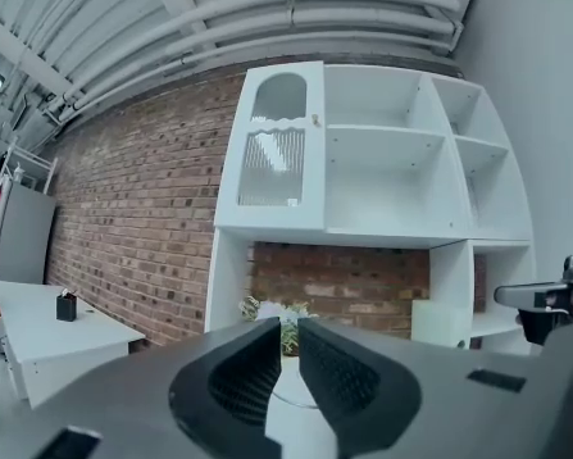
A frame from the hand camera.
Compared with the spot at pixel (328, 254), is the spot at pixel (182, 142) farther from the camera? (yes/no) Yes.
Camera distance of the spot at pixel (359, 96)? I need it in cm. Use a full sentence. In camera coordinates, the spot at pixel (359, 96) has a depth of 70.6 cm.
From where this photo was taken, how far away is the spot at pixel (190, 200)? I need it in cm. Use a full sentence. Measured from the camera, the spot at pixel (190, 200) is 95.0 cm away.
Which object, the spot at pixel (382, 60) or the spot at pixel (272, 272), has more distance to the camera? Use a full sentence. Out of the spot at pixel (382, 60) and the spot at pixel (272, 272), the one further from the camera is the spot at pixel (382, 60).
